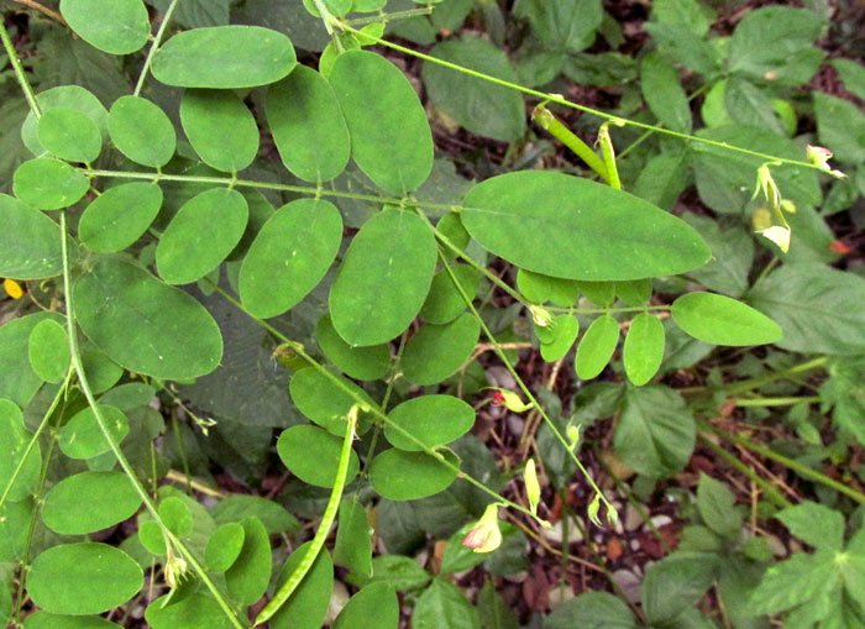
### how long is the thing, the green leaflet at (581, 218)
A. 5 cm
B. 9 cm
A

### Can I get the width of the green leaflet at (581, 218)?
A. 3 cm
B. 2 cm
B

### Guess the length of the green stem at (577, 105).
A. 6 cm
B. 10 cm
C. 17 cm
B

